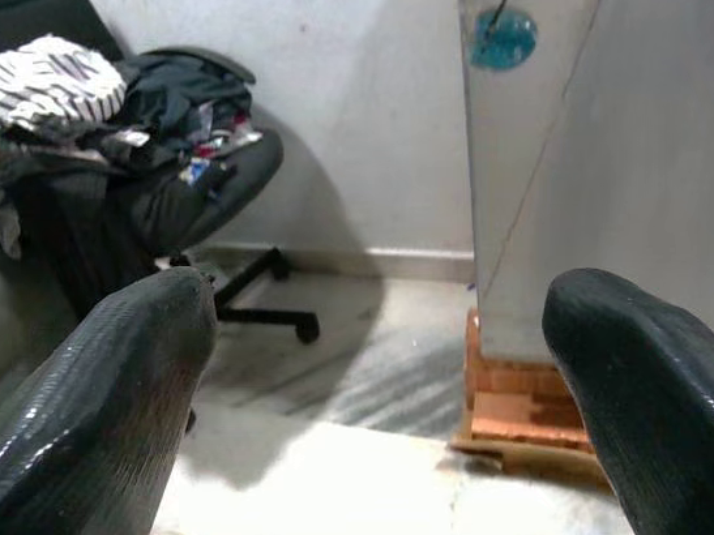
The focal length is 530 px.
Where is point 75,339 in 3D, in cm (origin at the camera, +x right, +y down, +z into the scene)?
(-3.7, 0.9, 6.8)

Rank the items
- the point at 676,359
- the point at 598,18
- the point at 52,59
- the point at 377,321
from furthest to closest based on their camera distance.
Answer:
the point at 377,321 > the point at 52,59 > the point at 598,18 > the point at 676,359

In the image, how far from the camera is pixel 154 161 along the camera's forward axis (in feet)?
3.029

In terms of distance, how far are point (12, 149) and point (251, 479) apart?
709 mm

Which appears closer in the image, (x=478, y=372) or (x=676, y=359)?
(x=676, y=359)

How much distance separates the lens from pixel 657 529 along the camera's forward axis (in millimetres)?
72

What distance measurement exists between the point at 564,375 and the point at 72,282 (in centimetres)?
97.8

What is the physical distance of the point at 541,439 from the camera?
0.909 metres

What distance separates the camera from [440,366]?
45.41 inches

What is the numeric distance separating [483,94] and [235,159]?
1.958 ft

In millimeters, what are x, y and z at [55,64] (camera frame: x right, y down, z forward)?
(-555, -374, 956)

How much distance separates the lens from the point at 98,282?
0.874 m

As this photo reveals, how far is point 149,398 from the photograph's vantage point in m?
0.070

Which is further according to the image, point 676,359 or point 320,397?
point 320,397

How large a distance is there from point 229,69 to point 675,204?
0.916 metres

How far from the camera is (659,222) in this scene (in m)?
0.657

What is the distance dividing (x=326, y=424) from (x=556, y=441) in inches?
17.41

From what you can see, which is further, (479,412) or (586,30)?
(479,412)

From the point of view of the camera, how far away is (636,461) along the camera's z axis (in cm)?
7.5

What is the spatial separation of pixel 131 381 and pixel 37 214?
3.034ft

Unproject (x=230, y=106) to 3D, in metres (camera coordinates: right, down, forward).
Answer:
(-0.267, -0.340, 1.108)

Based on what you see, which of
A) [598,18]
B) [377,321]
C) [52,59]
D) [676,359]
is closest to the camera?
[676,359]

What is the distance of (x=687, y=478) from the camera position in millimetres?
65
